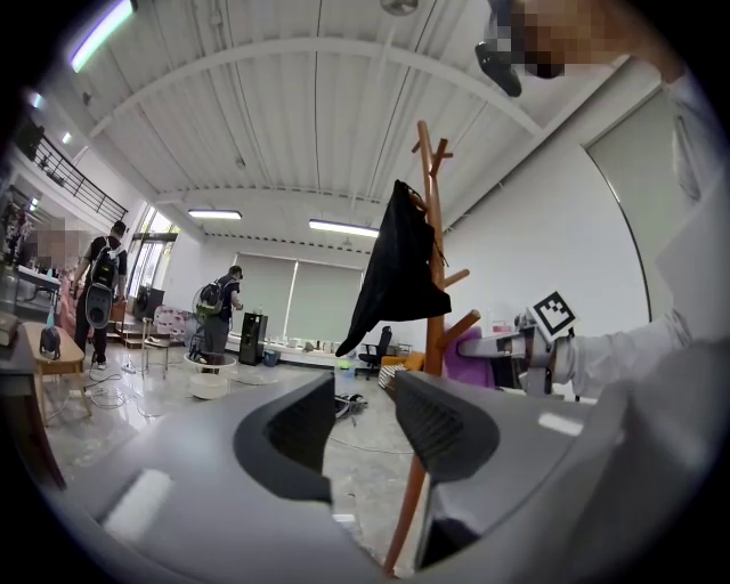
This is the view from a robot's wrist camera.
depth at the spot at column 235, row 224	3.12 metres
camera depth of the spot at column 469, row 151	1.36 metres
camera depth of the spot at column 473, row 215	2.07 metres
